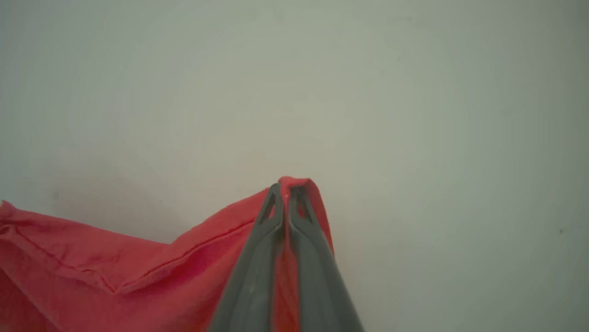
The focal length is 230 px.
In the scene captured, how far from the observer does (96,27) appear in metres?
0.22

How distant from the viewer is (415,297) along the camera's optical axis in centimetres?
23.5

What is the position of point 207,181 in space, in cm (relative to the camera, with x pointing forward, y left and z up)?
(24.3, 9.5, 0.2)

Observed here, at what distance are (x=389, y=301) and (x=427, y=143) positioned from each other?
0.559 ft

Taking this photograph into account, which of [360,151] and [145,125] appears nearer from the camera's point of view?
[360,151]

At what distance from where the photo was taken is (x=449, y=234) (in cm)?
21.2

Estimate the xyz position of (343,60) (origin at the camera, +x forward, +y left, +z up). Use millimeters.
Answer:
(193, -42, 106)

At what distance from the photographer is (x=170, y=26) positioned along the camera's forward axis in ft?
0.69

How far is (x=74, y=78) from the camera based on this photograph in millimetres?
241

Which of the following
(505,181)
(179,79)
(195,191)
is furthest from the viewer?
(195,191)

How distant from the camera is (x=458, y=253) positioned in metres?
0.21

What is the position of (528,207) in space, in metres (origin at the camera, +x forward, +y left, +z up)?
(0.194, -0.212, -0.022)

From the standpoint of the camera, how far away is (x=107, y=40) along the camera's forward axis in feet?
0.73

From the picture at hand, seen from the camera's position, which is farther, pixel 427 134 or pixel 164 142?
pixel 164 142

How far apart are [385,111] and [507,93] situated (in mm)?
97

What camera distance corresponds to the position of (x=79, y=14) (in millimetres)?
222

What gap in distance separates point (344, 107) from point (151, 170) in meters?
0.22

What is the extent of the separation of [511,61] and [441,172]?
0.10 metres

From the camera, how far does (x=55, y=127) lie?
262mm

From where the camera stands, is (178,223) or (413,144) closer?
(413,144)

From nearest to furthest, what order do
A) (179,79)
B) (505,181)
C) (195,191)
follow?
(505,181)
(179,79)
(195,191)

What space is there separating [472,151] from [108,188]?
39.3cm

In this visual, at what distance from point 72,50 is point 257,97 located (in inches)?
8.67
